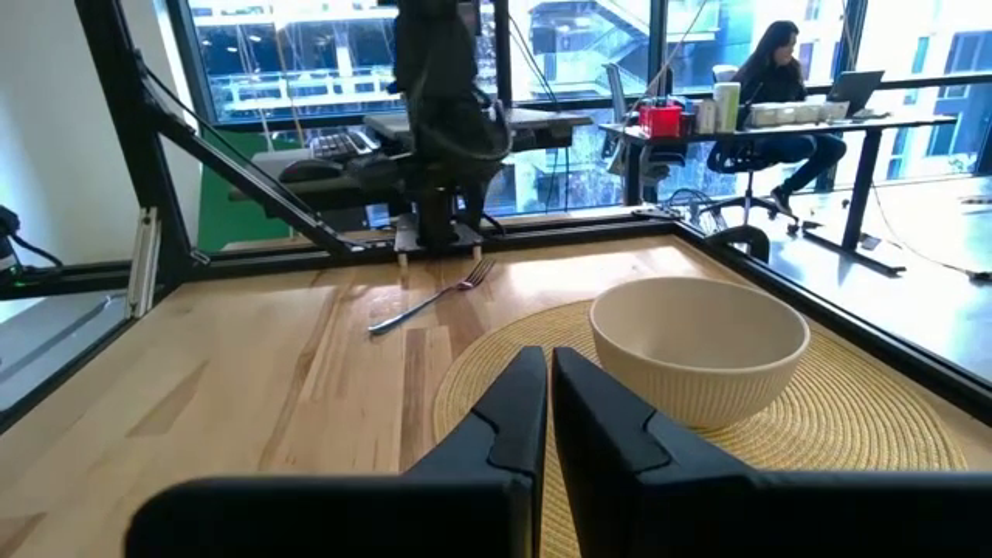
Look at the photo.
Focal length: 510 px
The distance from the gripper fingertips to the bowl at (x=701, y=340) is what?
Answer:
13.7 inches
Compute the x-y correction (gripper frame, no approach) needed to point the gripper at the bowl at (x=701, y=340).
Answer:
right by 6.0 inches; down by 5.5 inches
